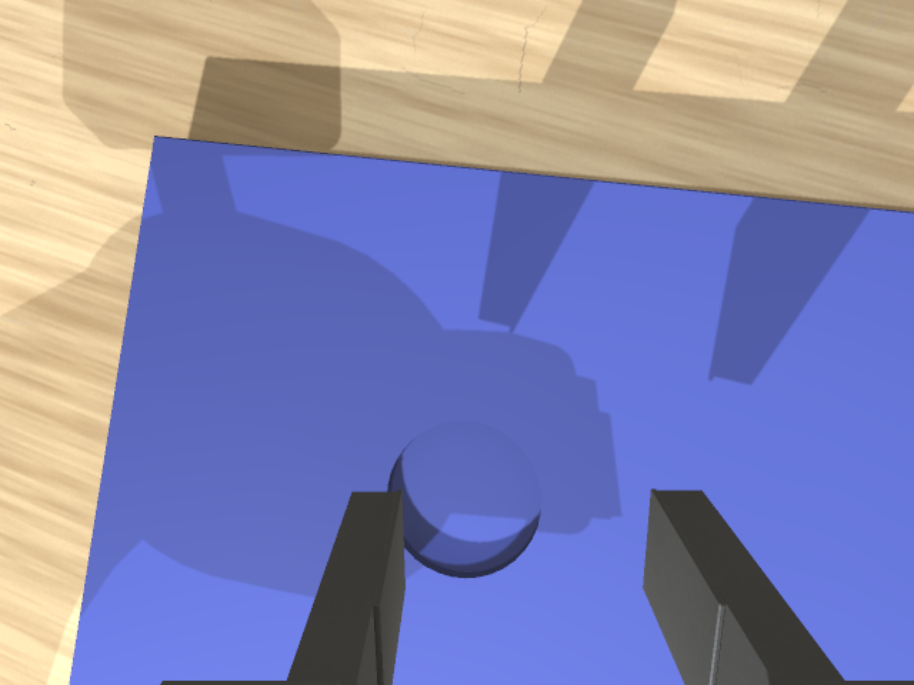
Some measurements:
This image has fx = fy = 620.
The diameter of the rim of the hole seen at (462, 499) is 3.3cm.
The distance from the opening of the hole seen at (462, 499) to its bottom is 0.4cm.
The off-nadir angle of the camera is 8°.
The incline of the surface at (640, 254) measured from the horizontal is 0°.
